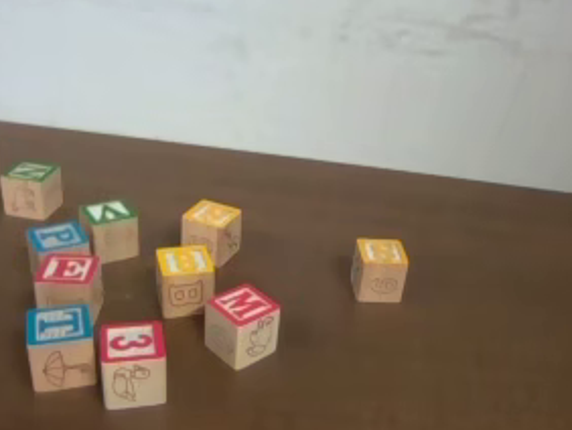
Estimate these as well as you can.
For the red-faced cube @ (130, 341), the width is 3 cm.
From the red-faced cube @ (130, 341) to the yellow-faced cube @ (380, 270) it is 17 cm.
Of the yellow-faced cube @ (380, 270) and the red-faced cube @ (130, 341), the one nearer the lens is the red-faced cube.
